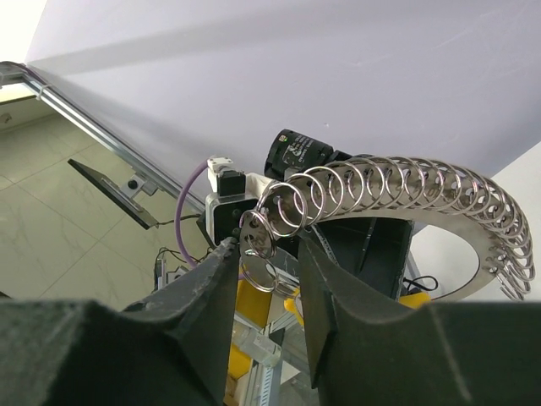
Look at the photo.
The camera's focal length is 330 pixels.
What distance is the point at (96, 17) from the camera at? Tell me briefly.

681 mm.

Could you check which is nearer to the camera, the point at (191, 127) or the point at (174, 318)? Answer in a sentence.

The point at (174, 318) is nearer.

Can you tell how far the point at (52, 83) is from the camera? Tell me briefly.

About 766 mm.

